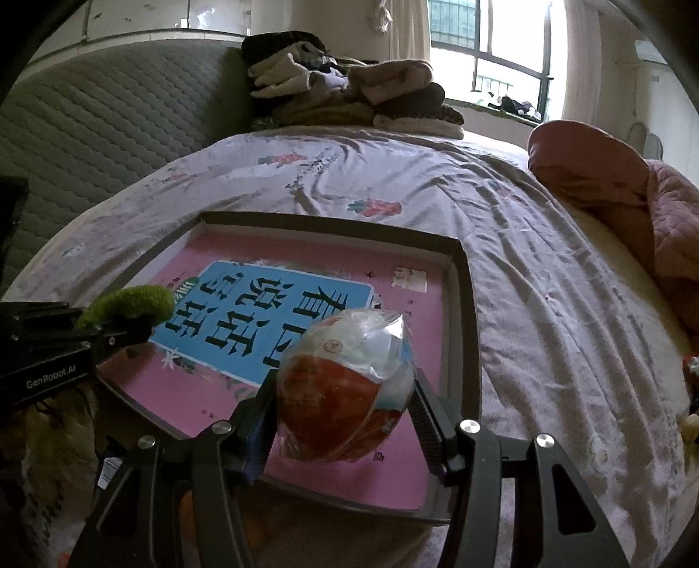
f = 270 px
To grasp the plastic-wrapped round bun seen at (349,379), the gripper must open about 0.05m.
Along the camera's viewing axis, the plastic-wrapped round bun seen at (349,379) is 0.08m out.
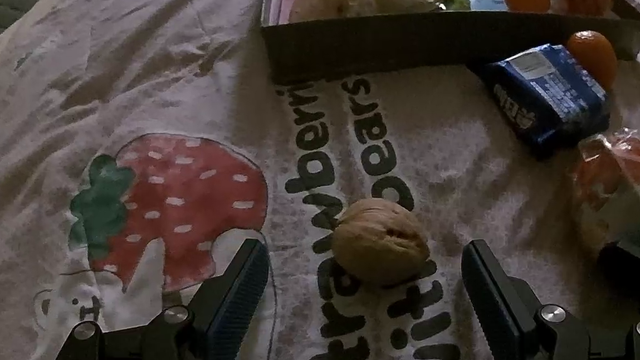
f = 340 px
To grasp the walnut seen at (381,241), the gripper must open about 0.03m.
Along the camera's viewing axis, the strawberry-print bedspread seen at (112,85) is 0.20m out.
